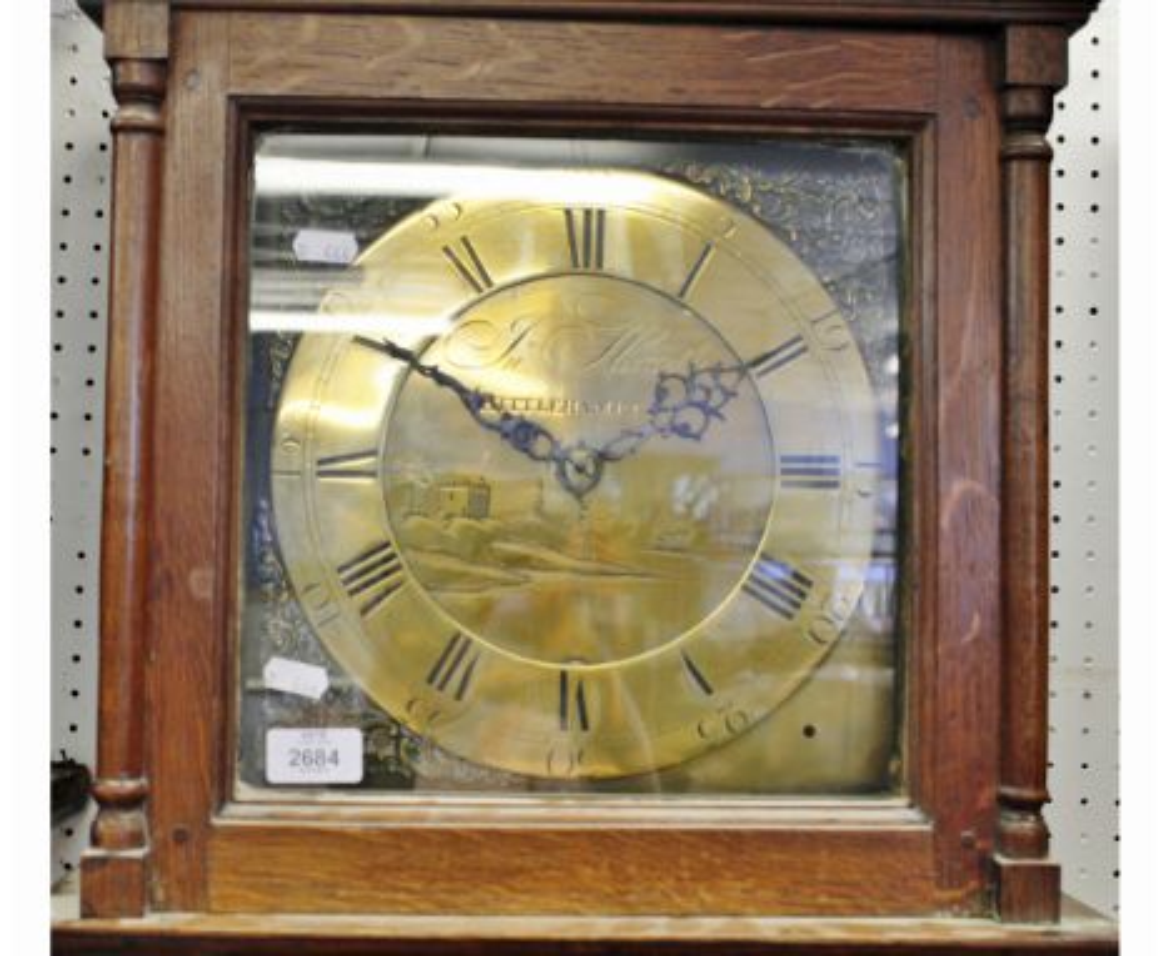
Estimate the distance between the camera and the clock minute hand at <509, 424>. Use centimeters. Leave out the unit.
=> 90.3
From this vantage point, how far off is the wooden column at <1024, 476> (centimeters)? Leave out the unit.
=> 87.7
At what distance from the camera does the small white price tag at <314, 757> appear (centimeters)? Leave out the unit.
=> 88.5
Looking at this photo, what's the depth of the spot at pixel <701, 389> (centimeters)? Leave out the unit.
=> 91.0
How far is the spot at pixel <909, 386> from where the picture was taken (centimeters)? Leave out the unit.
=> 90.1
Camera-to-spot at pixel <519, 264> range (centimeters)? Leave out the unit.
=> 91.4
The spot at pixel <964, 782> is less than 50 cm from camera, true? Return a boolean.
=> false
